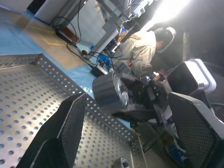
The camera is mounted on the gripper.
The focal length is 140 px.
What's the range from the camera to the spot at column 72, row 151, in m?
0.073 m
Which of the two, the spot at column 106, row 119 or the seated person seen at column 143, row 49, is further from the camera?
the seated person seen at column 143, row 49
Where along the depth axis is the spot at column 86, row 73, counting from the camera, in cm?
69.9 cm
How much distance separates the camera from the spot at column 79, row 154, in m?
0.257 m
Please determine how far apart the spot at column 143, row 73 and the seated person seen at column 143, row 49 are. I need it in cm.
21.0 cm
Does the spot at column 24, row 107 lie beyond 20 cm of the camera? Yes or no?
yes
